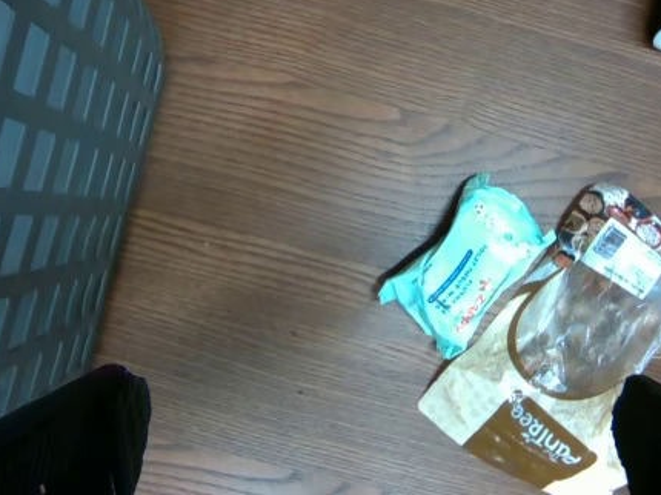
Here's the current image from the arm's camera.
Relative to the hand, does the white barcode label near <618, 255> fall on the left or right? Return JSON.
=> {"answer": "right"}
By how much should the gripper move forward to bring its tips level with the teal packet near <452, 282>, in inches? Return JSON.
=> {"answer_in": 9.0}
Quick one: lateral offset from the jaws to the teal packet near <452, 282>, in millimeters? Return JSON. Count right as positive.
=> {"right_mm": 53}
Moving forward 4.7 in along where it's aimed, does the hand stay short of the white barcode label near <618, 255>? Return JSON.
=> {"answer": true}
